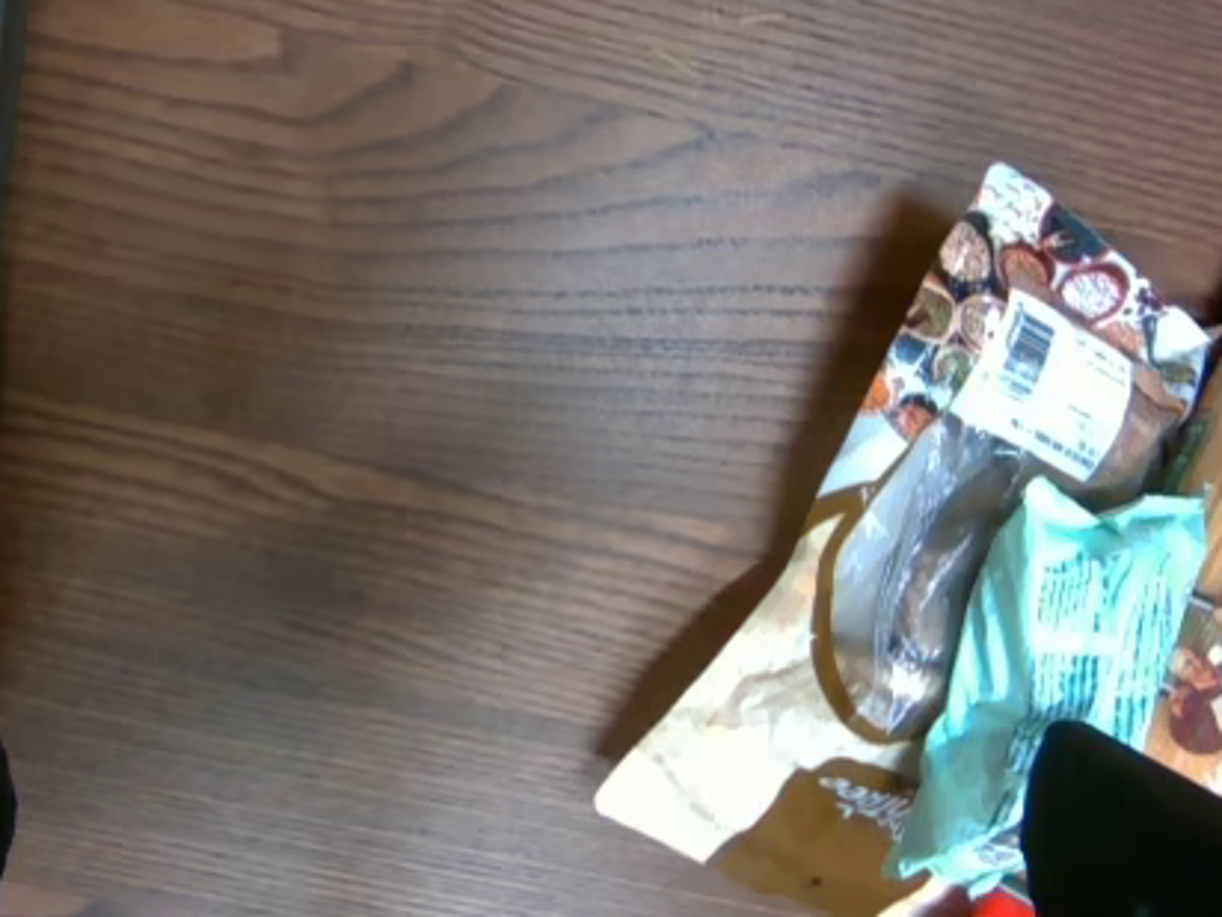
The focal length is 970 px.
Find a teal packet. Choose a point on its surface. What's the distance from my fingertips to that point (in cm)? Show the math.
Where the fingertips would meet: at (497, 774), depth ≈ 9.5 cm
Teal packet: at (1072, 624), depth ≈ 26.3 cm
Ahead = object depth - fingertip depth = 26.3 - 9.5 = 16.8 cm
Right of the fingertips ≈ 15.7 cm
Down from the fingertips ≈ 1.9 cm
Total distance = sqrt(ahead^2 + right^2 + down^2) = sqrt(16.8^2 + 15.7^2 + 1.9^2) = 23.1 cm
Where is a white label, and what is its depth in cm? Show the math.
Position in the image: (1051, 381)
Edges: (1020, 448), (1082, 329)
Size in pixels = sqrt((1082 - 1020)^2 + (448 - 329)^2) = 134 px
Actual size ≈ 3.8 cm
Depth = focal length * actual size / size in pixels = 970 * 3.8 / 134 = 27.5 cm
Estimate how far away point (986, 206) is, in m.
0.263
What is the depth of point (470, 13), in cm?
28.9
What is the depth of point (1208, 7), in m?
0.298
